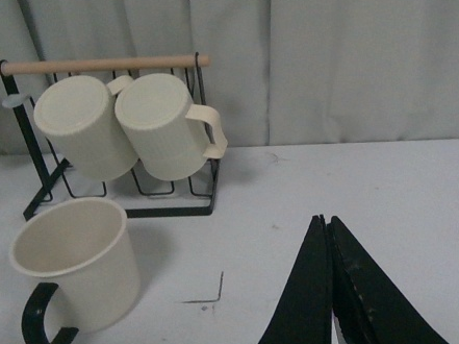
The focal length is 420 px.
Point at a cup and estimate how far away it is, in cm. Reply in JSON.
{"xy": [72, 250], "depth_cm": 40.2}
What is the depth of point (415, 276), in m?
0.416
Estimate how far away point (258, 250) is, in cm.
44.9
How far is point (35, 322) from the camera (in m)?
0.298
